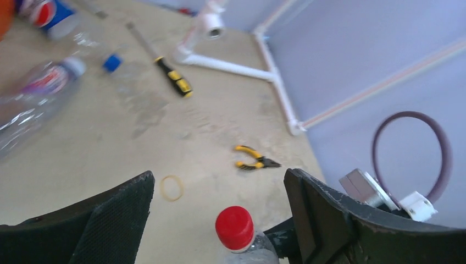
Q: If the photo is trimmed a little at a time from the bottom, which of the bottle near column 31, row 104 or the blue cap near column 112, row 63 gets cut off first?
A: the bottle
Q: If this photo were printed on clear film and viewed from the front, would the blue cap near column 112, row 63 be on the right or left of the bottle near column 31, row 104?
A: right
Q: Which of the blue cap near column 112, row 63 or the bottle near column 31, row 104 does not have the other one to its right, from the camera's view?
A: the blue cap
